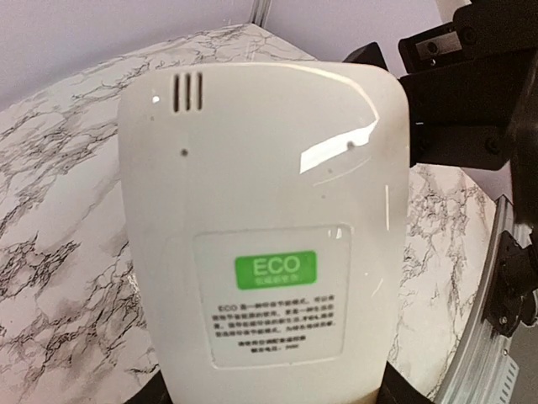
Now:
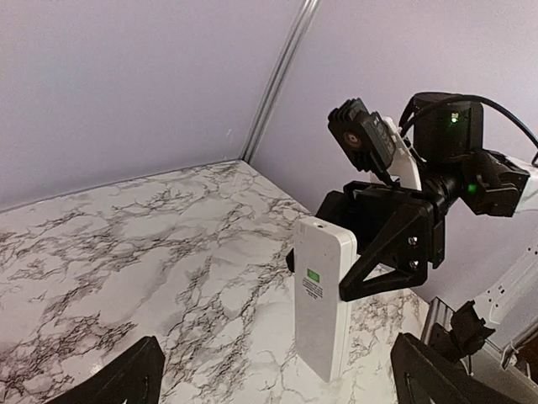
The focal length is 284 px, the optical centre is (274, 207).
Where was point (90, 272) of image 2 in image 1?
[33, 182]
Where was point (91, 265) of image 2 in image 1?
[35, 173]
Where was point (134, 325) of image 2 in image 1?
[75, 245]
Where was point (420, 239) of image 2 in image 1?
moved
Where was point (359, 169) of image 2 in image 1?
moved
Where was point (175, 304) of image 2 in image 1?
hidden
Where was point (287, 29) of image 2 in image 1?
out of view
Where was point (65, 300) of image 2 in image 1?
[3, 226]
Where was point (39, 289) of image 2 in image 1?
out of view
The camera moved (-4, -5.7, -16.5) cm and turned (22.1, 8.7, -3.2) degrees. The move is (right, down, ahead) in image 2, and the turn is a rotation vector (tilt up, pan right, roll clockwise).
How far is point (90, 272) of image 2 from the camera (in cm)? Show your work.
Match in image 1: (33, 182)
Lens distortion: too large to triangulate
Depth ≈ 37.1 cm
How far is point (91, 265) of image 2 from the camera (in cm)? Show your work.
Match in image 1: (35, 173)
Lens distortion: too large to triangulate
Depth ≈ 38.1 cm
